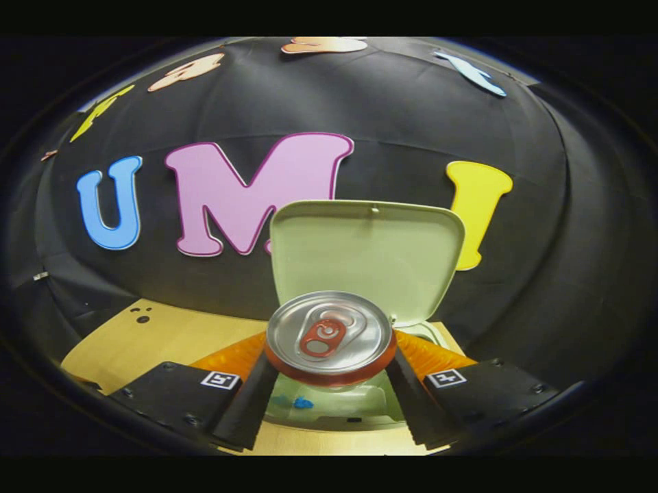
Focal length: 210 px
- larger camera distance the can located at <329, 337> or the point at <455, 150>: point at <455, 150>
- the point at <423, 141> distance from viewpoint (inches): 11.2
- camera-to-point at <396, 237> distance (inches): 7.9
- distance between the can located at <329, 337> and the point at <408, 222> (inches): 5.7
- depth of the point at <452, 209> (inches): 13.5
